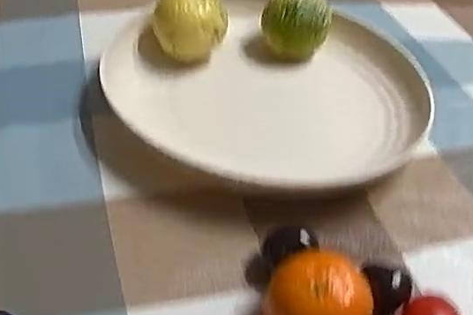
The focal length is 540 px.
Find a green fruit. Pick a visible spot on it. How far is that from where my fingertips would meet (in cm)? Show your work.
Where the fingertips would meet: at (249, 299), depth ≈ 13.1 cm
Green fruit: at (296, 23), depth ≈ 34.3 cm
Ahead = object depth - fingertip depth = 34.3 - 13.1 = 21.2 cm
Right of the fingertips ≈ 3.0 cm
Down from the fingertips ≈ -12.2 cm
Straight-line distance = sqrt(ahead^2 + right^2 + down^2) = sqrt(21.2^2 + 3.0^2 + (-12.2)^2) = 24.6 cm
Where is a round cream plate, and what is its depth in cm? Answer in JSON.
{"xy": [266, 142], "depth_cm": 30.4}
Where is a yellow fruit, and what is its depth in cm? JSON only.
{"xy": [189, 20], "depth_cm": 32.2}
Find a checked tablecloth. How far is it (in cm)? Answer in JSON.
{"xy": [55, 97], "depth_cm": 31.4}
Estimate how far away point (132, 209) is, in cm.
25.8
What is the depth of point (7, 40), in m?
0.36
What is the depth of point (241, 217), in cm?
26.3
